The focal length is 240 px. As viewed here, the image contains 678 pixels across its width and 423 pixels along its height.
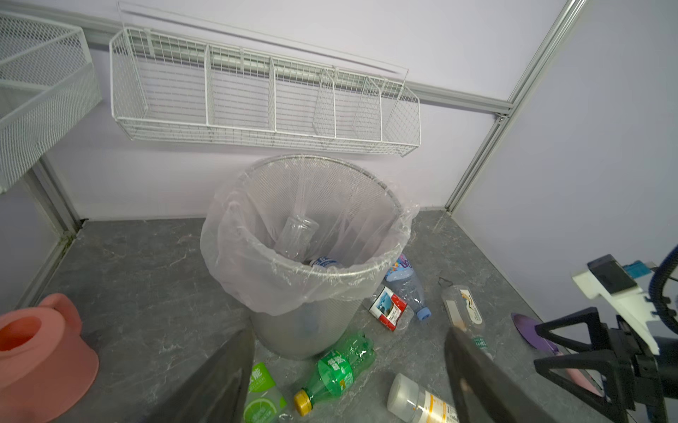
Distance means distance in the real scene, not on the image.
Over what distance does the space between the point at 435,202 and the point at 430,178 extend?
0.133 m

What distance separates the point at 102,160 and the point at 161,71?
23.5 cm

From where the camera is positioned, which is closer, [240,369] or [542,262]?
[240,369]

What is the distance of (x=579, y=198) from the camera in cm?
62.5

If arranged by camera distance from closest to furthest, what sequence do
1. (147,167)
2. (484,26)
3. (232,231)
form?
(232,231) < (147,167) < (484,26)

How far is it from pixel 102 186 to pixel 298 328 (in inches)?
21.95

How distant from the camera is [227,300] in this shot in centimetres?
50.0

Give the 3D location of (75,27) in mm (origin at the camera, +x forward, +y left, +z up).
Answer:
(362, 407, 258)

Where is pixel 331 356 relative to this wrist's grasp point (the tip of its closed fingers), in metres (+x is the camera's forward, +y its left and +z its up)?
(0.318, 0.019, -0.191)

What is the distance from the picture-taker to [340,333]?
430mm

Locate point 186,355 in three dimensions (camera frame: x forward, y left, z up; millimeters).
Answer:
(413, 270, -239)

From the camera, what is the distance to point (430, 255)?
751 mm

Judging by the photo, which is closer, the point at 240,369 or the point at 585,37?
the point at 240,369

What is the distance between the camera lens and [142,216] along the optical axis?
607 mm

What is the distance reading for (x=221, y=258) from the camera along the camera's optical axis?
0.281 meters

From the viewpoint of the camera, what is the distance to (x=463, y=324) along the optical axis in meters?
0.551

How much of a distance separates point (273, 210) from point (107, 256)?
1.252ft

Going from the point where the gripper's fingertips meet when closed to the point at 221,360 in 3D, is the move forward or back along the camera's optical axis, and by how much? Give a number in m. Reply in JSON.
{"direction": "back", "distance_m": 0.020}

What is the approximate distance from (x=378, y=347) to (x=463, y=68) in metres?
0.697

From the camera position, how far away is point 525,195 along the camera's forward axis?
73.8cm

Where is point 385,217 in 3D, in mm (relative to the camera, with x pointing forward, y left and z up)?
(410, -76, -15)

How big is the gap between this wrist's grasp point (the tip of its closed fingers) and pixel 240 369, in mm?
38

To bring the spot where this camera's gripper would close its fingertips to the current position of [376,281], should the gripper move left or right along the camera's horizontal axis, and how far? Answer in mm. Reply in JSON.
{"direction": "right", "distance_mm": 43}

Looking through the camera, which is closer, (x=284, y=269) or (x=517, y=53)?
(x=284, y=269)

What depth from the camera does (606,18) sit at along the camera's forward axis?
57.8cm

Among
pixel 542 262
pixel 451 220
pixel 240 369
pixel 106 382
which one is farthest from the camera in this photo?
pixel 451 220

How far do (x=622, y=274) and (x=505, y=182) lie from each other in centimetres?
61.3
